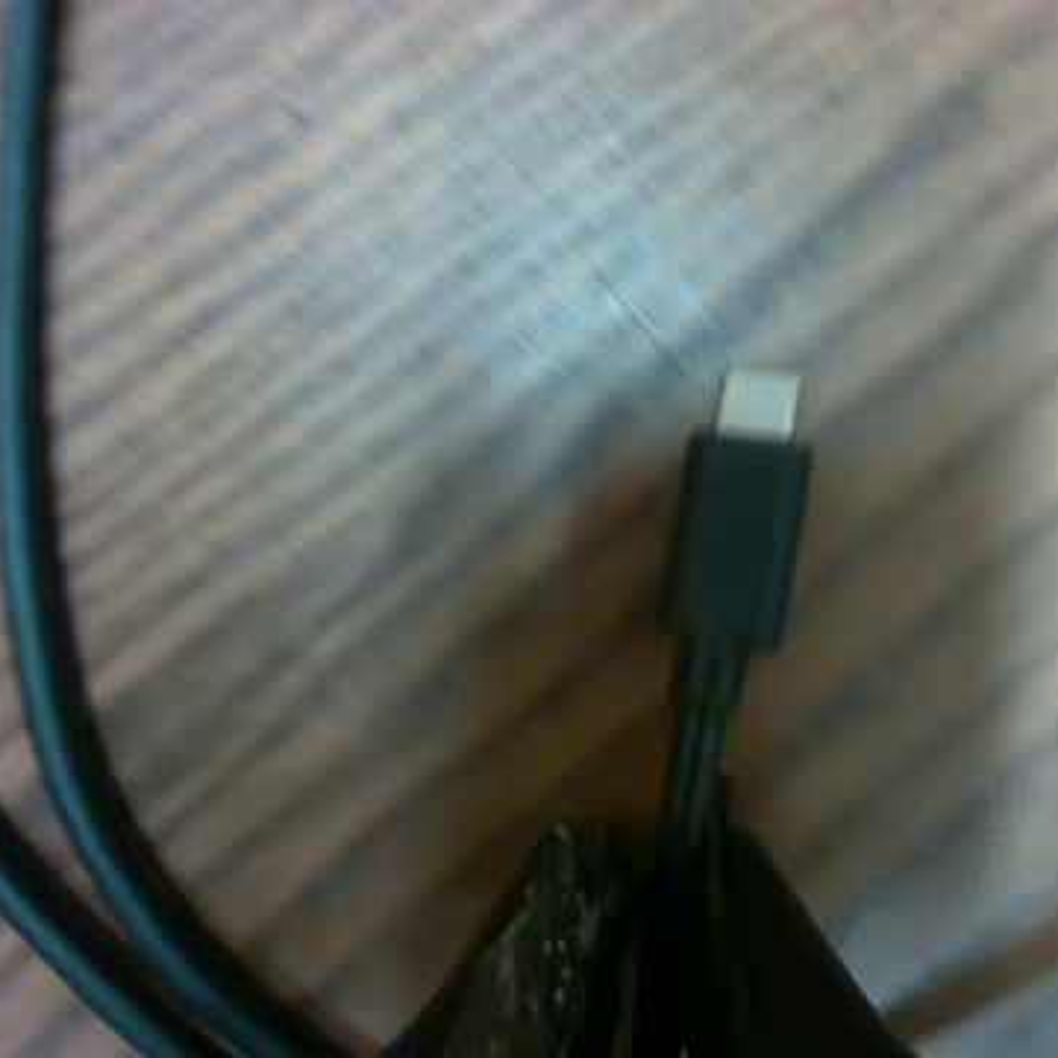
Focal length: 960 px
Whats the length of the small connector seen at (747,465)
Around 2.8 centimetres, longest side.
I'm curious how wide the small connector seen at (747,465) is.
roughly 1.2 centimetres
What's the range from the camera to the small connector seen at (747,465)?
9.2 centimetres or so.
